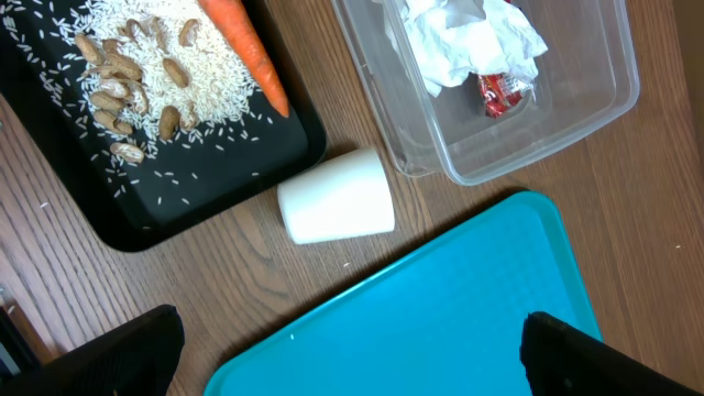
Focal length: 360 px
Lateral offset direction of the teal tray seen at (414, 334) relative to the TCP: left or right?
Right, that's it.
I'm aiming for the white cup: left or right from here?
Left, that's it.
For alignment with the carrot, how should the TCP move across and up or down in its own frame?
Needs 8.9 cm to the left and 7.2 cm up to point at the carrot.
How long is a straight line from the fingertips to the black tray seen at (133, 221)?
About 27.4 cm from the black tray seen at (133, 221).
